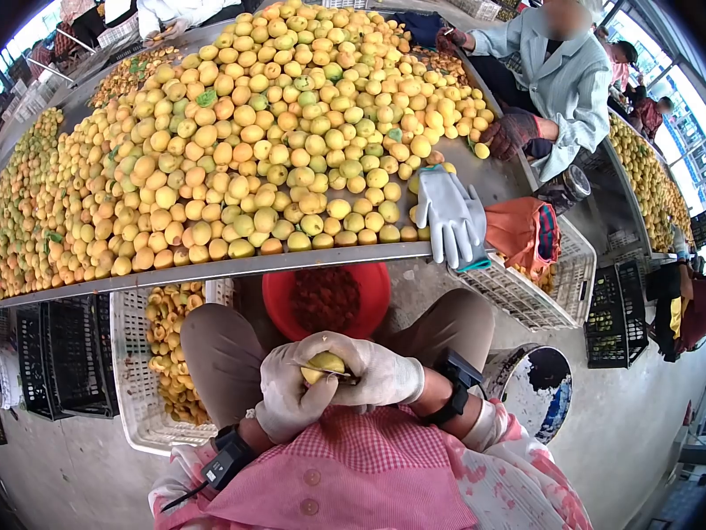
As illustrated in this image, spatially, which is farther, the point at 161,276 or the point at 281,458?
the point at 161,276

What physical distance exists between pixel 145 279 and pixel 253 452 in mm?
364

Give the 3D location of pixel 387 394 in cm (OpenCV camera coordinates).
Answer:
(3.6, 13.1, 25.4)

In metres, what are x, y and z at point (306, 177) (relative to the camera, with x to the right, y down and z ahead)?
(-0.082, -0.156, 0.460)

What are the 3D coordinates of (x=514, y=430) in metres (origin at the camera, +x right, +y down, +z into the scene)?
(0.222, 0.220, 0.268)

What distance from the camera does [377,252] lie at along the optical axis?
444mm

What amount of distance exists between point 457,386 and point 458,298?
0.227 metres

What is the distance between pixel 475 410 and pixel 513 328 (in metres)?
0.811

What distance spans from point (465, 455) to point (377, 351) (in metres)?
0.157

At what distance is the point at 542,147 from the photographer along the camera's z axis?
0.684 m

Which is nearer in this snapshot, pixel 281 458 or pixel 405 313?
pixel 281 458

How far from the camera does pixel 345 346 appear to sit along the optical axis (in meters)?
0.263

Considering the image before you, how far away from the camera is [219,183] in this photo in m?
0.444

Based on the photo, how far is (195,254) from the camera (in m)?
0.430

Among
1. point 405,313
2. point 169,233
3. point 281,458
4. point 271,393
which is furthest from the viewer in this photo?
point 405,313

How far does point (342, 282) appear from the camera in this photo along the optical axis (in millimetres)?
861

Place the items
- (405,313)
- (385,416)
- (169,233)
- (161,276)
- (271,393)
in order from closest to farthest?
(271,393)
(385,416)
(161,276)
(169,233)
(405,313)

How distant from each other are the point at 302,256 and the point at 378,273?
0.928 feet

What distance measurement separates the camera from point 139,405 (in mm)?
536

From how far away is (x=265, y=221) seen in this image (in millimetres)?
430

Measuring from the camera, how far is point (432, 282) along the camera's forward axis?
0.922 m

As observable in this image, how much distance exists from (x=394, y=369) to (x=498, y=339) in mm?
852
